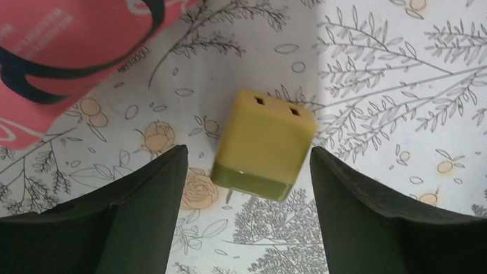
**Question:** How far left/right must the TCP travel to sit in line with the plug (centimeters)?
**Answer:** 0.7 cm to the right.

**Question:** How far left/right must the TCP travel to sit in line with the bag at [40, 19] (centimeters)?
**Answer:** 5.4 cm to the left.

